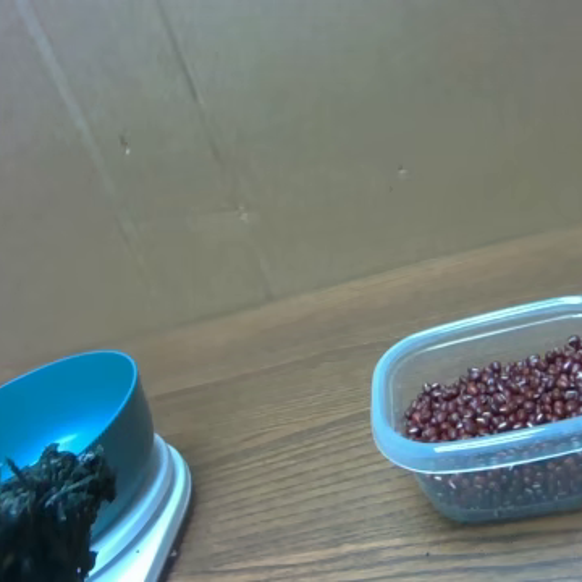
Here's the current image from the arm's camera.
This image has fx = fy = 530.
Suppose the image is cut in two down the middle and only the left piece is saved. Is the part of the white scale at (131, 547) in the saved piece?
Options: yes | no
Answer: yes
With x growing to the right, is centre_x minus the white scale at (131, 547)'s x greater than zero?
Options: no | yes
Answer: yes
